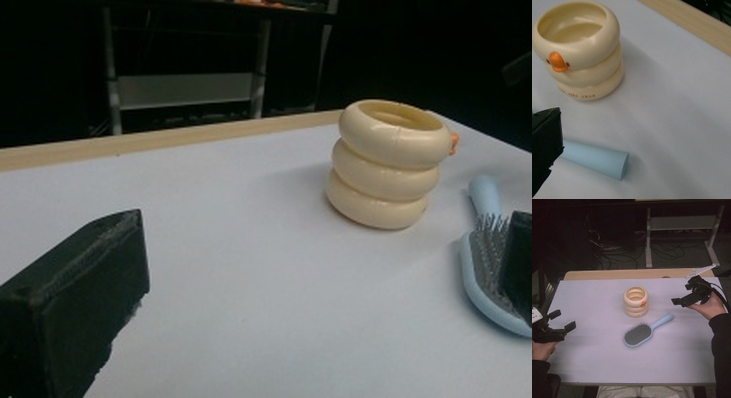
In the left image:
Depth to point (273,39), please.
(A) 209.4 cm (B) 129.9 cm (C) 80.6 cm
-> A
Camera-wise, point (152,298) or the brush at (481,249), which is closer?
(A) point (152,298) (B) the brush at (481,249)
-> A
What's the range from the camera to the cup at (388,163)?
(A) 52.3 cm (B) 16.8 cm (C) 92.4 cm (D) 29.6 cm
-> D
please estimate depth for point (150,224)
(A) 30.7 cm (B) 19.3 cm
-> A
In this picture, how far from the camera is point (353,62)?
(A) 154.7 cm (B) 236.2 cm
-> A
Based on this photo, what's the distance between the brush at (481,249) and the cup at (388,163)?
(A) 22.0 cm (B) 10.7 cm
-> B
